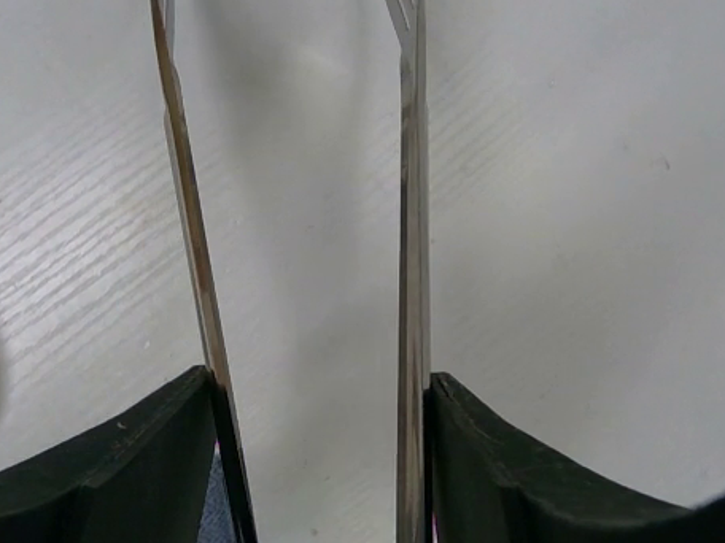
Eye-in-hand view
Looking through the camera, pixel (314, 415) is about 21.4 cm away.
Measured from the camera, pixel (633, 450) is 22.8 cm away.
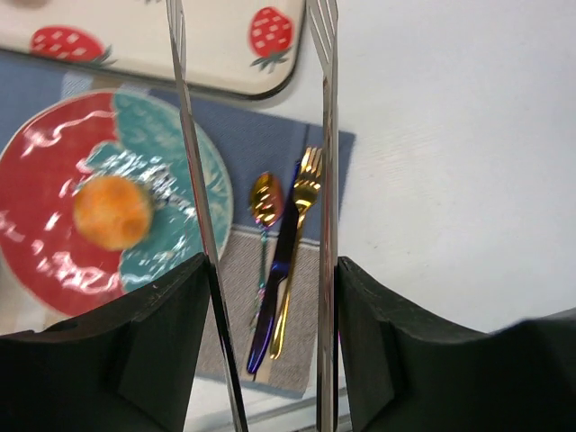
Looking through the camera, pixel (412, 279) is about 36.4 cm away.
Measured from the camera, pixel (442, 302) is 36.6 cm away.
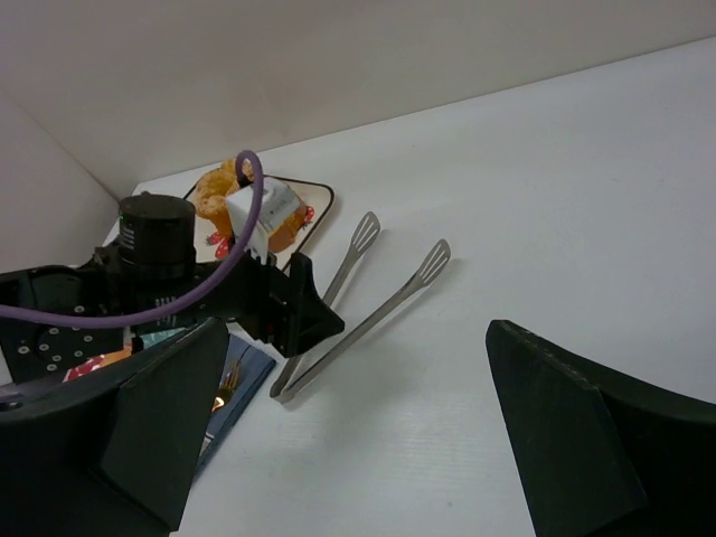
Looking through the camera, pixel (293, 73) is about 74.0 cm away.
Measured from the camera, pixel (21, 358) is 29.1 cm away.
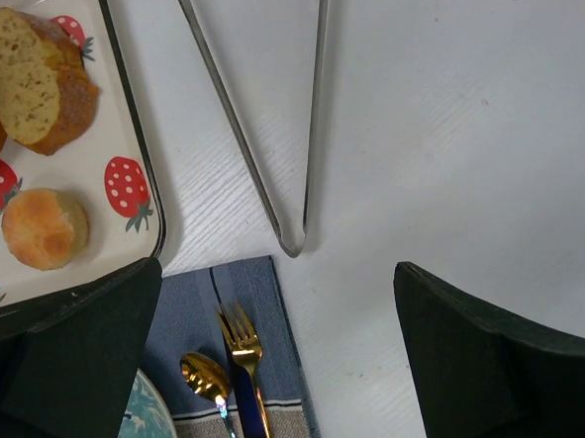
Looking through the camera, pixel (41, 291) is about 33.4 cm away.
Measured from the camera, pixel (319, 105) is 29.1 cm away.
